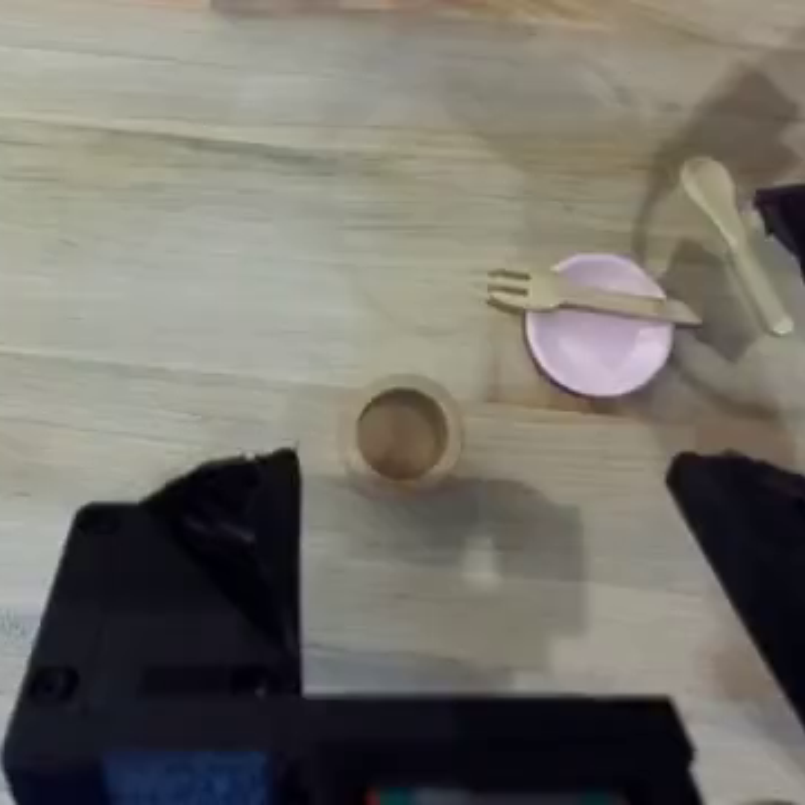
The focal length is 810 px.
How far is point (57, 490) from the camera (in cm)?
44.2
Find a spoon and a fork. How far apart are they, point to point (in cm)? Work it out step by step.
Spoon: pixel (707, 182), depth ≈ 46.1 cm
Fork: pixel (524, 291), depth ≈ 44.0 cm
Offset in the image plane ≈ 12.7 cm
Depth offset = 46.1 - 44.0 = 2.1 cm
Straight-line distance = √(offset in the image plane² + depth offset²) = √(12.7² + 2.1²) = 12.9 cm
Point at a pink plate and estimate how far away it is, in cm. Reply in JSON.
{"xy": [600, 354], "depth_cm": 44.4}
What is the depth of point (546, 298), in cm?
43.6
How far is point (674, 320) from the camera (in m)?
0.44
